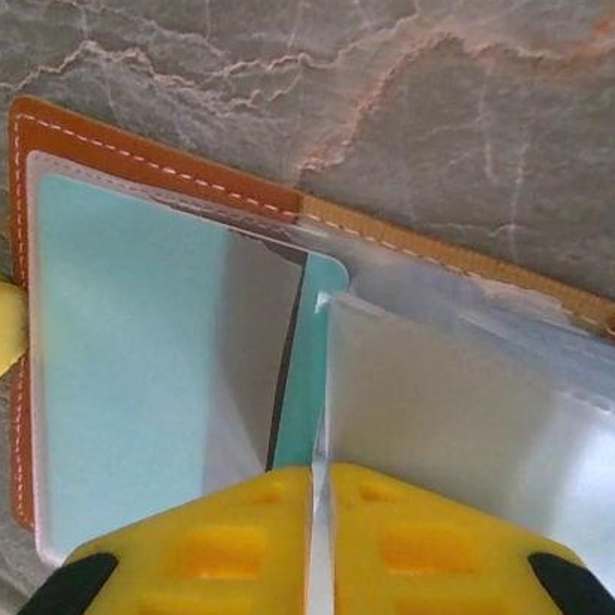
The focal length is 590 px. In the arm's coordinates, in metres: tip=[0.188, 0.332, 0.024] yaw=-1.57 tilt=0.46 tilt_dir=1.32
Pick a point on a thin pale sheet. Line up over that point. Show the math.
Thin pale sheet: pixel (418, 397)
Where the gripper would land: (343, 461)
Error right in the picture ≈ 0.015 m
Error up in the picture ≈ 0.023 m
Picture right, in the arm's axes = (cos(yaw), sin(yaw)) = (cos(-1.57), sin(-1.57)) = (0.001, -1.000)
Picture up, in the arm's axes = (-sin(yaw), cos(yaw)) = (1.000, 0.001)
Move = error right * picture right + error up * picture up = 0.015 * (0.001, -1.000) + 0.023 * (1.000, 0.001) = (0.023, -0.015) m
Goal = tip + move = (0.188, 0.332) + (0.023, -0.015) = (0.211, 0.317) m
Length of the move = sqrt(0.023^2 + (-0.015)^2) = 0.027 m
Lined up to begin with (within 0.02 m)? 0.027 >= 0.02, so no
